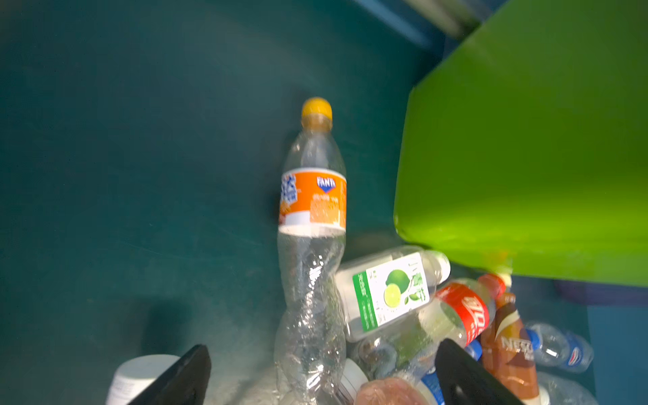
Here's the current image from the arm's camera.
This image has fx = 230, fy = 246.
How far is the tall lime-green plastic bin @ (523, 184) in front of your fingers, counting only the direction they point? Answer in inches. 4.0 in.
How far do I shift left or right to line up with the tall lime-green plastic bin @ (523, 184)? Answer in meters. Right by 0.156 m.
